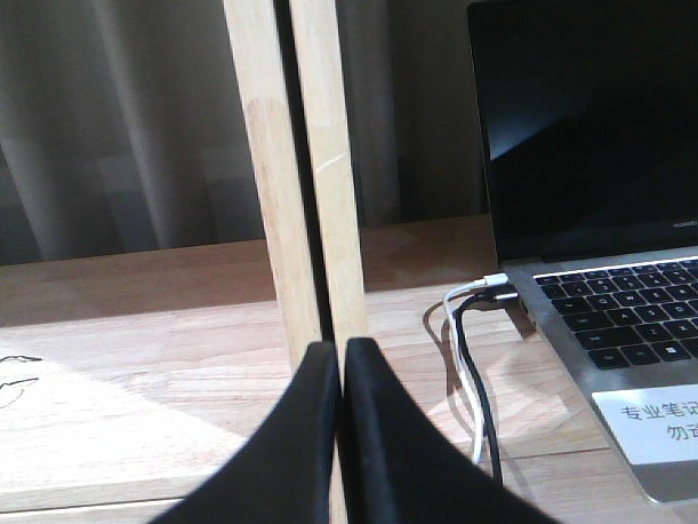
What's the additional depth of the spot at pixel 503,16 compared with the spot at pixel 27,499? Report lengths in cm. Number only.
13
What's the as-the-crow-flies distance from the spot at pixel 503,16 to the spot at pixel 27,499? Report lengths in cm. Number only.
47
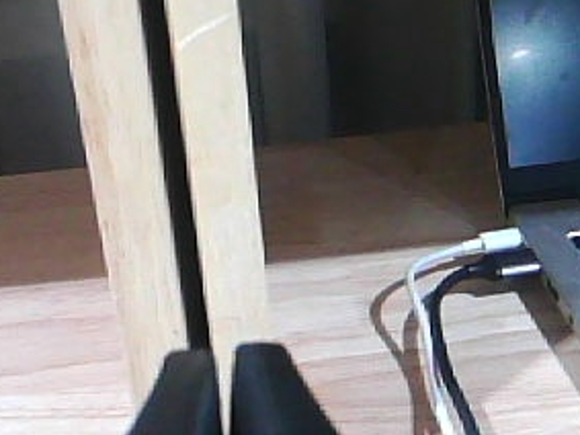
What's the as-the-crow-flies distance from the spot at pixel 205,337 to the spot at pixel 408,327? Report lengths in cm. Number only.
15
